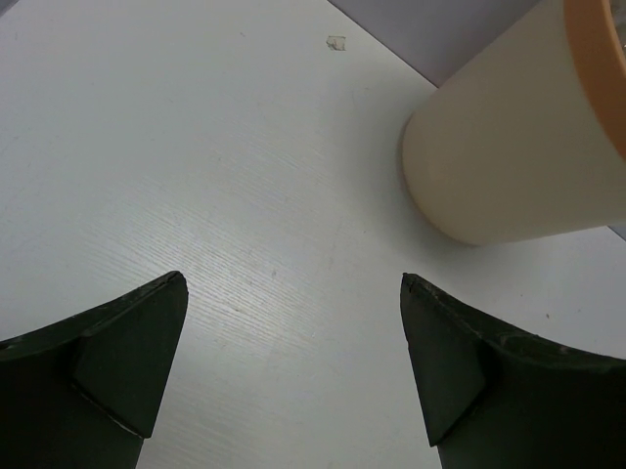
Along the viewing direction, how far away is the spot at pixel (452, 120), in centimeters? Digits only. 38.6
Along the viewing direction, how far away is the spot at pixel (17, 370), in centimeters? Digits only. 6.3
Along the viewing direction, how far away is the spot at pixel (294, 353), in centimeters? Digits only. 37.2
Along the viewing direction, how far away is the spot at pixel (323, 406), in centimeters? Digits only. 37.2
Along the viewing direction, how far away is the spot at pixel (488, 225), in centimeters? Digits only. 40.9
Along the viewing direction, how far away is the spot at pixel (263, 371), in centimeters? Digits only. 35.6
